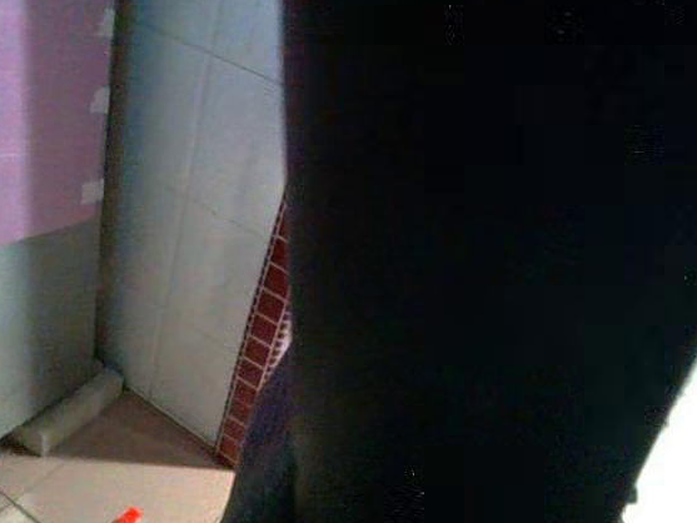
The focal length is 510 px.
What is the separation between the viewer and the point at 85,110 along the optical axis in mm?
675

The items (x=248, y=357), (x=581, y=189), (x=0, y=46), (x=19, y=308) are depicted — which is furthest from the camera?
(x=248, y=357)

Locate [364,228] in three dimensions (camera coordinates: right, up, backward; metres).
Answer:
(0.002, 0.004, -0.063)

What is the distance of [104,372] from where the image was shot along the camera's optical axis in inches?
39.26

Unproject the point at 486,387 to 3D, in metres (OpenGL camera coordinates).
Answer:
(0.017, -0.016, -0.064)

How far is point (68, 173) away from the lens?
692 millimetres

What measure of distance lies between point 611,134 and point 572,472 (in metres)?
0.044

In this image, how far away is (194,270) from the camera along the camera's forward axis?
88.1cm

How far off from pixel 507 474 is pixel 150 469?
1.017 m

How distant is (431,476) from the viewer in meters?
0.069

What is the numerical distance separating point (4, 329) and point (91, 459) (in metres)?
0.334

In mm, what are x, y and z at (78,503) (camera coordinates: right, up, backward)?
(-457, -409, -855)

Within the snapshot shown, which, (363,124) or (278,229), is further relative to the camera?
(278,229)

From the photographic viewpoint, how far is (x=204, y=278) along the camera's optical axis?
2.871 ft

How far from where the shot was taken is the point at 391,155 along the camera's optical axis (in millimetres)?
61

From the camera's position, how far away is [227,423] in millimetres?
964

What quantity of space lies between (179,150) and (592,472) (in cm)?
82.5

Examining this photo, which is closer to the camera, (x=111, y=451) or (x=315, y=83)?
(x=315, y=83)

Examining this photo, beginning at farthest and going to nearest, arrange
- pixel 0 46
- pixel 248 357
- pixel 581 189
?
1. pixel 248 357
2. pixel 0 46
3. pixel 581 189

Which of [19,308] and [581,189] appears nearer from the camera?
[581,189]

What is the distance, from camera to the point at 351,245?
0.203 ft

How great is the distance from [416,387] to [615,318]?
25 millimetres
